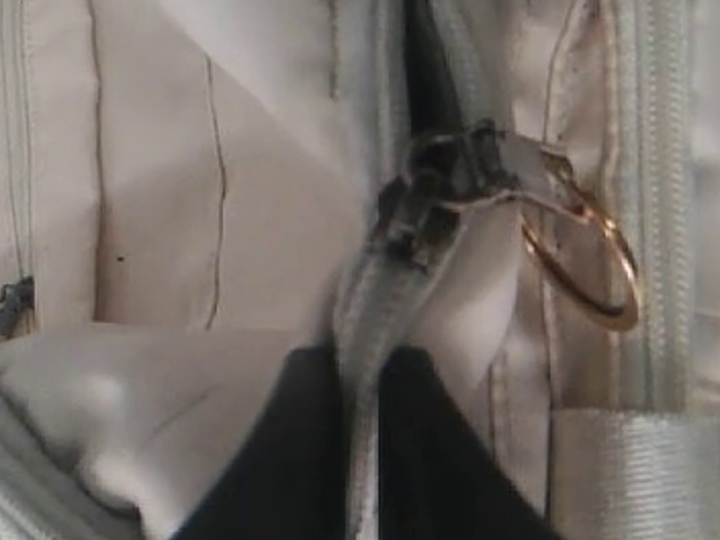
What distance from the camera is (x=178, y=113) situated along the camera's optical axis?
35.3 cm

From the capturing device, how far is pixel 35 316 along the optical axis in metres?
0.373

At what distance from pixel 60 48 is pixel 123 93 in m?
0.041

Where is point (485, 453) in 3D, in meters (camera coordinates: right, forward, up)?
(0.011, 0.092, -0.016)

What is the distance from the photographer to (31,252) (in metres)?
0.381

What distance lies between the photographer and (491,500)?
8.6 cm

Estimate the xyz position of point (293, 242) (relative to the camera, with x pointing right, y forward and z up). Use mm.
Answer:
(-21, 319, 9)

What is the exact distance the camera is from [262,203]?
1.074 feet

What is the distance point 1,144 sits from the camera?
39.6 cm

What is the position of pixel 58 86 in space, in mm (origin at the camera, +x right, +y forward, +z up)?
(-117, 386, 71)

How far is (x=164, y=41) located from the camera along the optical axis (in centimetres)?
36.0

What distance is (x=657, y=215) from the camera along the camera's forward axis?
0.548ft

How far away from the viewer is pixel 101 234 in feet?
1.211
